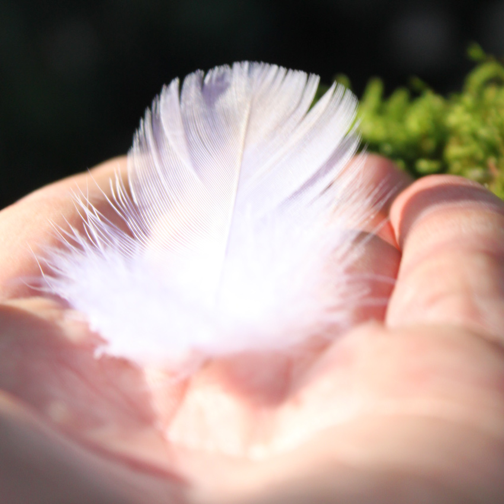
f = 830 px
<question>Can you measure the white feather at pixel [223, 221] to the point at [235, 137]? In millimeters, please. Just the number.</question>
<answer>17</answer>
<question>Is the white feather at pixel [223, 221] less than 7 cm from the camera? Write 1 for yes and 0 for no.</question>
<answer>0</answer>
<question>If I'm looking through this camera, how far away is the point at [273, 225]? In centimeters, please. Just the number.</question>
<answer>14.3</answer>
